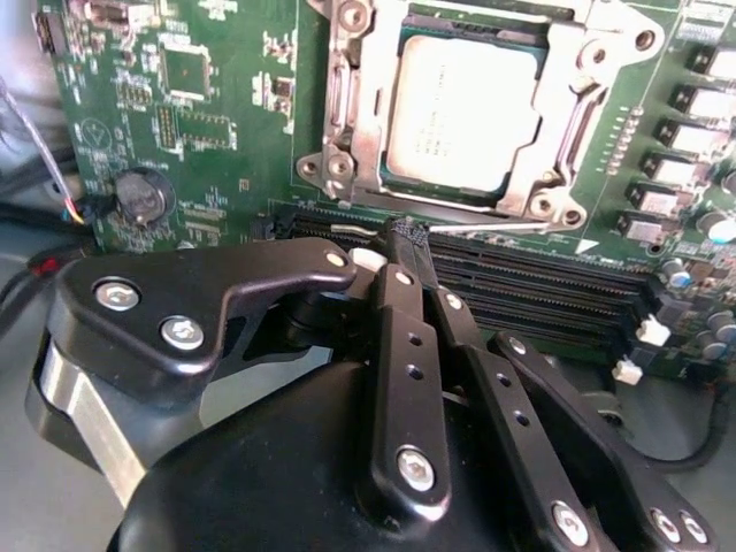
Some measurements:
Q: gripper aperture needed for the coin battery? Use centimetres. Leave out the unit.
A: 2.4
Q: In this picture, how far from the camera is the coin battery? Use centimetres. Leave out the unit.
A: 17.8
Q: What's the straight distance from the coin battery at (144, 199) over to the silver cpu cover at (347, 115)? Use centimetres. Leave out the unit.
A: 9.0
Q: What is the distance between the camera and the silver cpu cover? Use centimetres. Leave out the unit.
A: 14.6
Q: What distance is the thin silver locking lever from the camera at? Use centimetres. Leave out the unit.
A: 16.1
